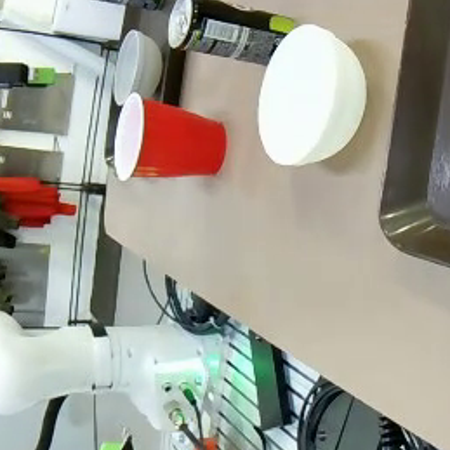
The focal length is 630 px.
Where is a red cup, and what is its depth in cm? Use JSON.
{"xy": [164, 139], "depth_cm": 65.1}
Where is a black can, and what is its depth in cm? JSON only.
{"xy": [211, 26], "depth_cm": 52.8}
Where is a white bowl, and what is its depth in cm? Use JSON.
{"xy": [315, 82], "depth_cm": 45.9}
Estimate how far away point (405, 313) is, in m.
0.439
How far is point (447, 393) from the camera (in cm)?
40.0
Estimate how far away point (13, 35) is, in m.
3.559
